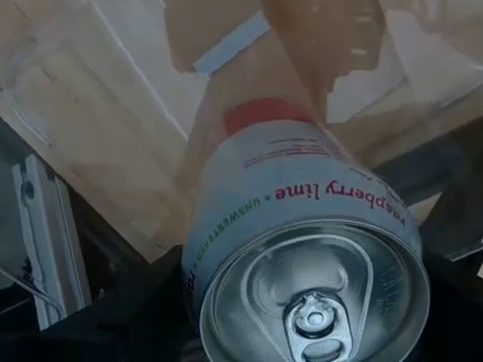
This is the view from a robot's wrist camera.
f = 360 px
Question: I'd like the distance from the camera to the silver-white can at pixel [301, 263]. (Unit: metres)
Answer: 0.081 metres.

